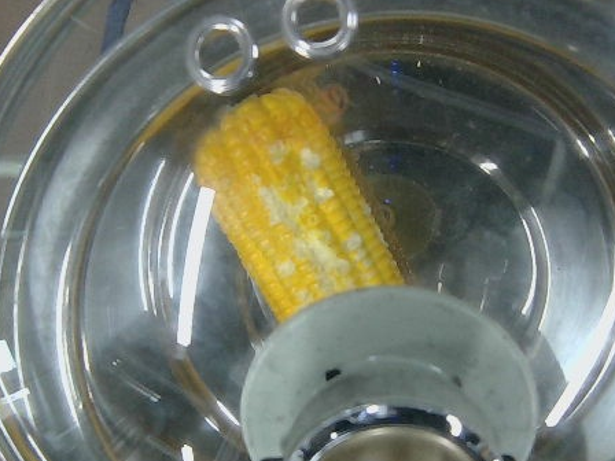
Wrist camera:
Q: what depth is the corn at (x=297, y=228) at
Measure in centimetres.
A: That's 21.2 centimetres.
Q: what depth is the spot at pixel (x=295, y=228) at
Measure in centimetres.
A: That's 21.2 centimetres.
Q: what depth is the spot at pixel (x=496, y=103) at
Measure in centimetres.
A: That's 24.4 centimetres.
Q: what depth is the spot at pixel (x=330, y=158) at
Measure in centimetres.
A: That's 21.7 centimetres.
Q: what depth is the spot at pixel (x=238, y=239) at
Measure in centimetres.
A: That's 22.2 centimetres.
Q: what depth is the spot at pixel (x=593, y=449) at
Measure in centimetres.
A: That's 23.7 centimetres.
